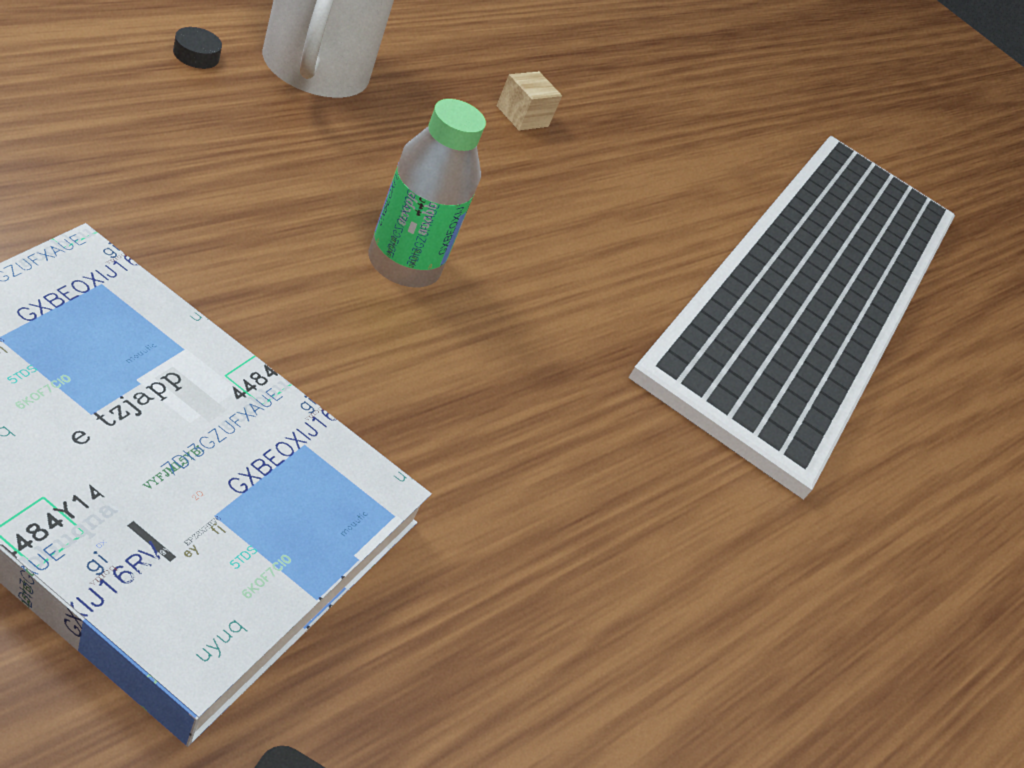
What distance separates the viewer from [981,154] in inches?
44.56

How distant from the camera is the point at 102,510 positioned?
1.585ft

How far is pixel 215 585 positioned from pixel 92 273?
0.192 metres

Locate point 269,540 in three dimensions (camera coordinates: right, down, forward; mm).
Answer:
(-109, 70, 502)

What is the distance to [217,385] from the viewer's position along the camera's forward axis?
552 millimetres

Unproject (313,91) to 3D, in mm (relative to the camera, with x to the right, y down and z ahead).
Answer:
(-140, -207, 792)

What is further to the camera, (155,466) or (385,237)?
(385,237)

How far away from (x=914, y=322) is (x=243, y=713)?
612 mm

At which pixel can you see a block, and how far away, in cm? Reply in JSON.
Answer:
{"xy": [528, 100], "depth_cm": 83.8}

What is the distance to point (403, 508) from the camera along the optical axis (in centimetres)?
54.1

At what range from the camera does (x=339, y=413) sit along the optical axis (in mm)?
602

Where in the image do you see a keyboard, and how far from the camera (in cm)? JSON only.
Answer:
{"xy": [799, 315], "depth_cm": 79.5}

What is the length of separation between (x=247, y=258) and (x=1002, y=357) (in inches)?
23.13

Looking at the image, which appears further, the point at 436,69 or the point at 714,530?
the point at 436,69

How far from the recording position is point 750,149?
0.967 m

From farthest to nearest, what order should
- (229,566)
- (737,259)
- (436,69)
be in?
(436,69) → (737,259) → (229,566)

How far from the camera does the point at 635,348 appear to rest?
0.728m

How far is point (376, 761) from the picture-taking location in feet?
1.567
